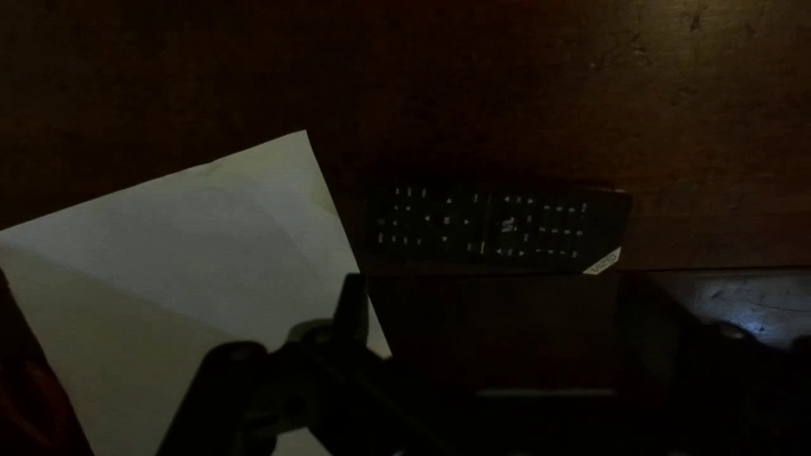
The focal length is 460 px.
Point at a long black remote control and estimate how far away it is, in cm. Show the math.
Pixel: (550, 230)
Endpoints: (369, 221), (623, 233)
Size in pixels = √((623 - 369)² + (233 - 221)²) = 254 px
Actual size ≈ 15.6 cm
Distance from the camera = focal length · actual size / size in pixels = 460 · 15.6 / 254 = 28.3 cm
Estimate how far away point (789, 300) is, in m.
0.316
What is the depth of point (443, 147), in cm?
29.7
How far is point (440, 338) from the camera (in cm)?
34.8
